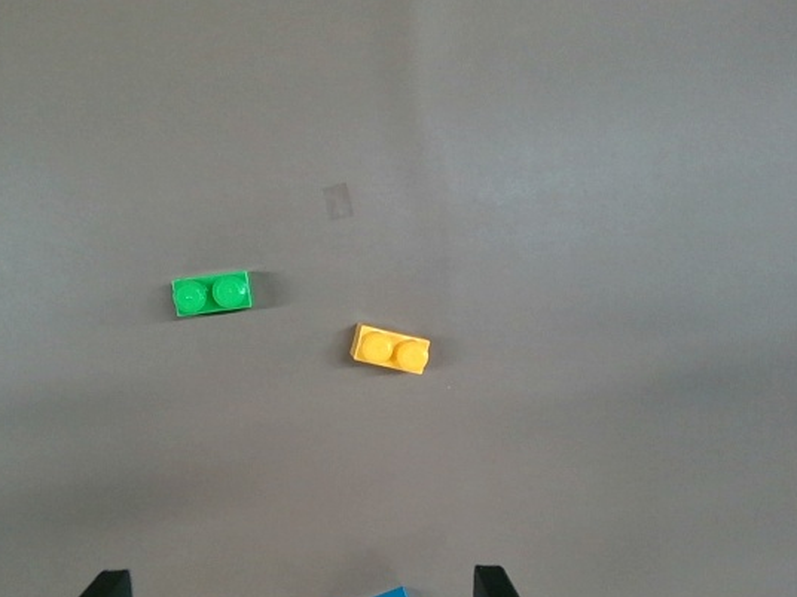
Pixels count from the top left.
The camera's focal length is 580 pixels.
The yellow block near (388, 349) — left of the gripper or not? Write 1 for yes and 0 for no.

0

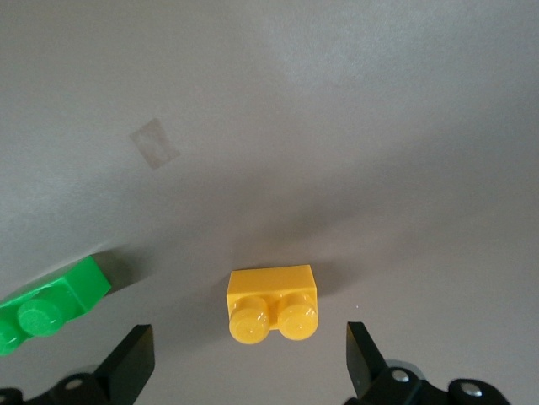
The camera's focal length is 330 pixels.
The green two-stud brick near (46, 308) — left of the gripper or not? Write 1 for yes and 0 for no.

1

